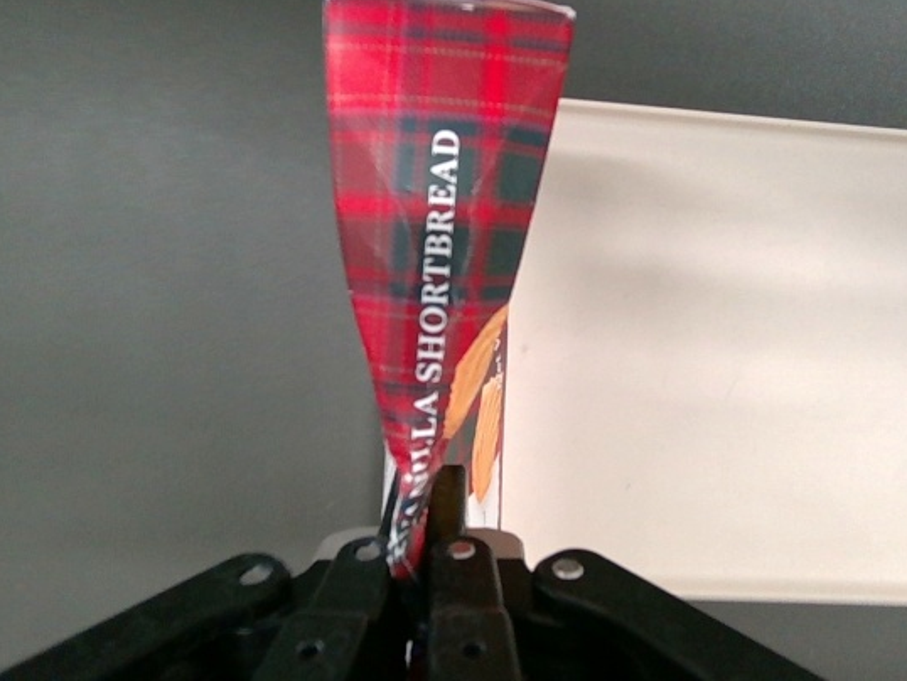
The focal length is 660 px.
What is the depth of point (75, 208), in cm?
32.7
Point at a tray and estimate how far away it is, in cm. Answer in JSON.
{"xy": [759, 390], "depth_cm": 36.2}
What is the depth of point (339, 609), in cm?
9.5
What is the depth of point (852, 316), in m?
0.358
